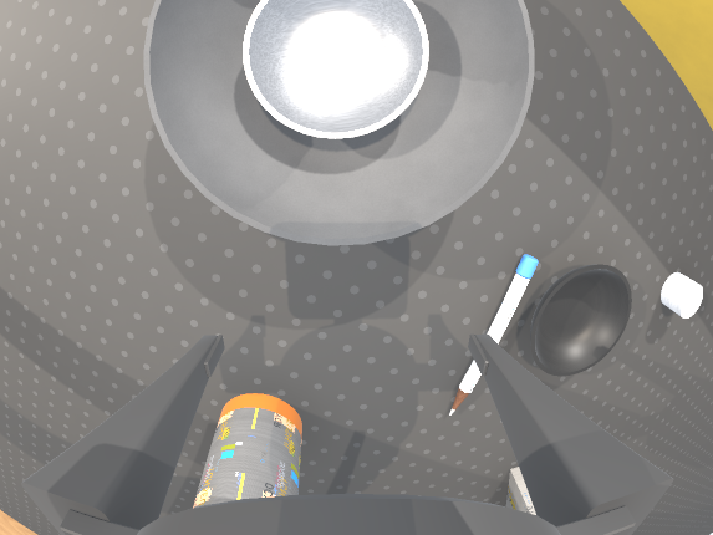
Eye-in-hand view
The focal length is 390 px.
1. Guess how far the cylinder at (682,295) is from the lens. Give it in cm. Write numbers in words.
twenty-two centimetres
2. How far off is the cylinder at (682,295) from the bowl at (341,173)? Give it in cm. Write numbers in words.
twenty-seven centimetres
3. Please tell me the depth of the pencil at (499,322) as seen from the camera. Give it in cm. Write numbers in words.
twenty-three centimetres
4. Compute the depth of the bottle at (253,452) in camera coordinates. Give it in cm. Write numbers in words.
twenty centimetres
